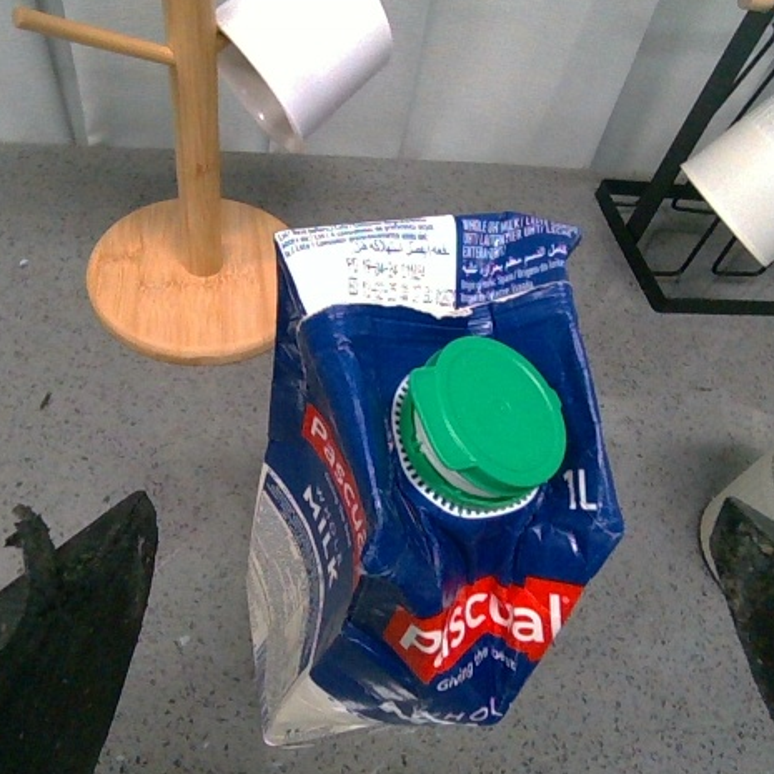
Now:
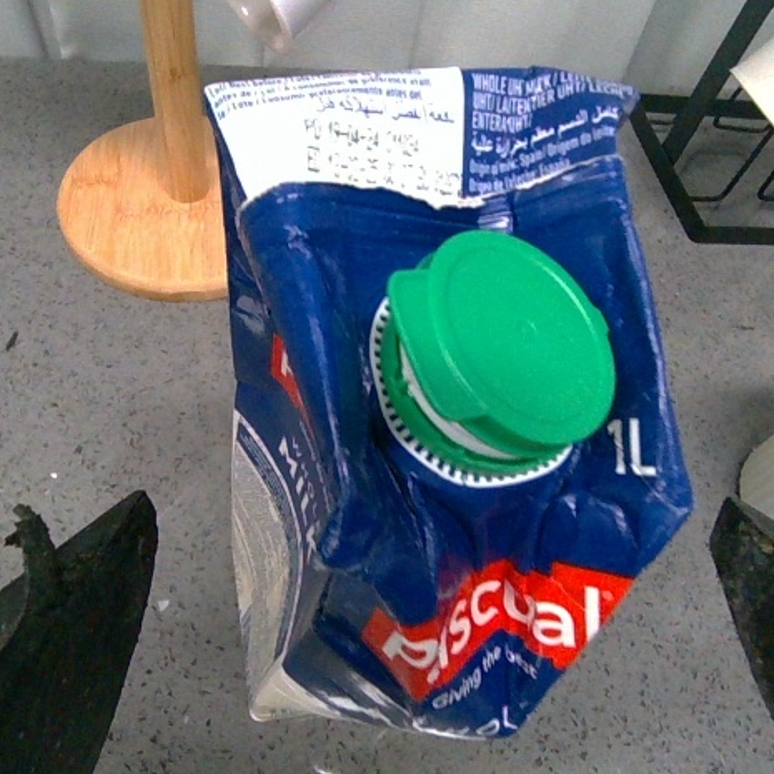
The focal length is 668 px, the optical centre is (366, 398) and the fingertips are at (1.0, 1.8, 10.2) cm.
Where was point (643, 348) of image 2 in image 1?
[586, 418]
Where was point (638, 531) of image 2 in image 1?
[585, 551]
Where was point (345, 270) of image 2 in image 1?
[375, 363]
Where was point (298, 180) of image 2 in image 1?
[344, 302]
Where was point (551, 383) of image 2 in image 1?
[521, 443]
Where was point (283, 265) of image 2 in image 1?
[333, 361]
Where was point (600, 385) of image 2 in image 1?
[555, 444]
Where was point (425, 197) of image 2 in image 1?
[430, 310]
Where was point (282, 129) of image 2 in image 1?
[330, 265]
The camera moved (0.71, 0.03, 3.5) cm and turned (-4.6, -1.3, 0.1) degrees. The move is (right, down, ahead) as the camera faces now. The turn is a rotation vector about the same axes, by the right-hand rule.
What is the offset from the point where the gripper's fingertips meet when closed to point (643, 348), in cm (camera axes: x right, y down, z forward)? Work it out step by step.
Match in image 1: (586, 418)
Lens distortion: small
Without the rotation = (586, 418) rotated by (4.6, 1.3, -0.1) degrees = (603, 364)
Parallax in x = 603 - 643 = -40 px
Pixels from centre = 603 - 366 = 237 px
Depth = (focal length * move right - pixels from centre * move ahead) / parallax = (668 * 0.71 - 237 * 3.5) / (-40) = (474.28 - 829.5) / (-40) = -355.22 / (-40) = 8.9 cm
Right of the camera = (x - centre x) * depth / focal length = (643 - 366) * 8.9 / 668 = 3.7 cm
Down from the camera = (y - centre y) * depth / focal length = (348 - 398) * 8.9 / 668 = -0.7 cm
From the fingertips = (right, down, depth) - fingertips = (3.7, -0.7, 8.9) - (1.0, 1.8, 10.2) = (2.7, -2.5, -1.3) cm
Would the fingertips close on that exact spot? no
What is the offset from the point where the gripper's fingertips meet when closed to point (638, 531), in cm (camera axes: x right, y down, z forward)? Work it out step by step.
Match in image 1: (585, 551)
Lens distortion: small
Without the rotation = (585, 551) rotated by (4.6, 1.3, -0.1) degrees = (599, 496)
Parallax in x = 599 - 638 = -39 px
Pixels from centre = 599 - 366 = 233 px
Depth = (focal length * move right - pixels from centre * move ahead) / parallax = (668 * 0.71 - 233 * 3.5) / (-39) = (474.28 - 815.5) / (-39) = -341.22 / (-39) = 8.7 cm
Right of the camera = (x - centre x) * depth / focal length = (638 - 366) * 8.7 / 668 = 3.5 cm
Down from the camera = (y - centre y) * depth / focal length = (531 - 398) * 8.7 / 668 = 1.7 cm
From the fingertips = (right, down, depth) - fingertips = (3.5, 1.7, 8.7) - (1.0, 1.8, 10.2) = (2.5, -0.1, -1.5) cm
Would the fingertips close on that exact spot? maybe
